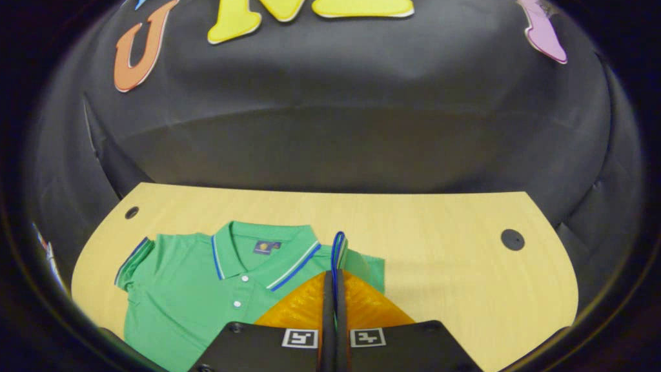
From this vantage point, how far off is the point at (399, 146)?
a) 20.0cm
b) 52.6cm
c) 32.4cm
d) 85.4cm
c

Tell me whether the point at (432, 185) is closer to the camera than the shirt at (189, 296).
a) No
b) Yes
a

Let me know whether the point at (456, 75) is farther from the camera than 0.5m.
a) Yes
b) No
b

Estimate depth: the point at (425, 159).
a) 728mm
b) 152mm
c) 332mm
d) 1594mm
c

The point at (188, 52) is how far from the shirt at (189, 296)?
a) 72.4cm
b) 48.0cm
b

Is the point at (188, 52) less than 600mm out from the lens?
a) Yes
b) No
a

